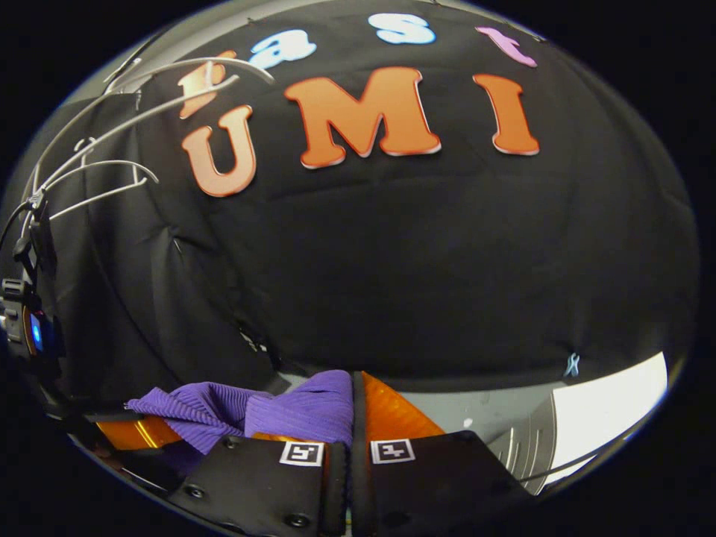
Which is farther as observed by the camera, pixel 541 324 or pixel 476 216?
pixel 541 324

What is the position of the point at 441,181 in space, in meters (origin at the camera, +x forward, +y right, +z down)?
(0.594, 0.231, -0.271)

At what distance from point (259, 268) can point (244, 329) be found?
1.444 ft

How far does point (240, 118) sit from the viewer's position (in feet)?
1.801

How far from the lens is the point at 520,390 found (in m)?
0.809

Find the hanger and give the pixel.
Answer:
(110, 163)

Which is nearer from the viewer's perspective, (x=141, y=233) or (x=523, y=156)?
(x=523, y=156)

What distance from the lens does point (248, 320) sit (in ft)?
3.418

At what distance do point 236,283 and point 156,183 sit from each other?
663 mm

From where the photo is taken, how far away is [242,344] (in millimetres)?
1020

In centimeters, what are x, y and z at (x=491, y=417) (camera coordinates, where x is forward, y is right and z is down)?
(72.5, 59.0, 71.6)

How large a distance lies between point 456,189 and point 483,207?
3.98 inches

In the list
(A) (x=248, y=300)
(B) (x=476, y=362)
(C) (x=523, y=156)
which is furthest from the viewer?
(A) (x=248, y=300)

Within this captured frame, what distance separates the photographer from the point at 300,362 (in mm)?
1082

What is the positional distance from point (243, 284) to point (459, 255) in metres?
0.863

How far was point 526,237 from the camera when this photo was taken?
621 mm

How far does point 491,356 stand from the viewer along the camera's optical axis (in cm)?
84.9

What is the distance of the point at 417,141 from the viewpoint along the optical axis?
542mm
